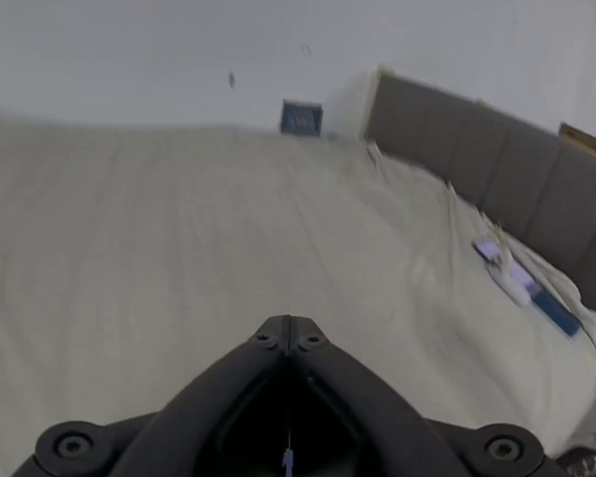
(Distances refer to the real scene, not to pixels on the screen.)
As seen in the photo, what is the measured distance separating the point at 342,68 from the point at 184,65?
2.090 ft

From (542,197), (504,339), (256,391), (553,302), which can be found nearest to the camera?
(256,391)

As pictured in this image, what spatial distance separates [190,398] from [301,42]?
1.232 metres

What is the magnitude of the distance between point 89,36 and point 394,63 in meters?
1.256

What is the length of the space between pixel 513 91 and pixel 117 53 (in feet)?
7.370

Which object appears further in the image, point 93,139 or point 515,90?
point 515,90

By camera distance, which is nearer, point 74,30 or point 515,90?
point 74,30

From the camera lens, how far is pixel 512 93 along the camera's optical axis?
1.613 meters

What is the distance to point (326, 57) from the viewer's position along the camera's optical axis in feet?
3.599

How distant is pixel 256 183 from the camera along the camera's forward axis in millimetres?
736

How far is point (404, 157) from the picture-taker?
104.7 cm

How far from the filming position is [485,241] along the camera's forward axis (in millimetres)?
688

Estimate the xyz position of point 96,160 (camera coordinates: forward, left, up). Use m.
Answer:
(0.657, 0.502, 0.177)

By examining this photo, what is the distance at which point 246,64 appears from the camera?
1004 millimetres

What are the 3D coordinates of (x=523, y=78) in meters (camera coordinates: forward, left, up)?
(1.575, -1.572, 1.014)

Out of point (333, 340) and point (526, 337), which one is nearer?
point (333, 340)

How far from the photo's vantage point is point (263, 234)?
57.1 centimetres

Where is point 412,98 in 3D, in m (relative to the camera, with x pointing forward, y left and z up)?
(0.988, -0.415, 0.487)

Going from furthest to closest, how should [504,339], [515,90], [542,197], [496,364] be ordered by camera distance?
[515,90] → [542,197] → [504,339] → [496,364]

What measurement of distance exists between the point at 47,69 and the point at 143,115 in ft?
1.334

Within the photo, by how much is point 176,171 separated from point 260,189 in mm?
210

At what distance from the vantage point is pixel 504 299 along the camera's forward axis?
1.767ft

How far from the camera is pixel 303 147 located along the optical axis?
103.1cm
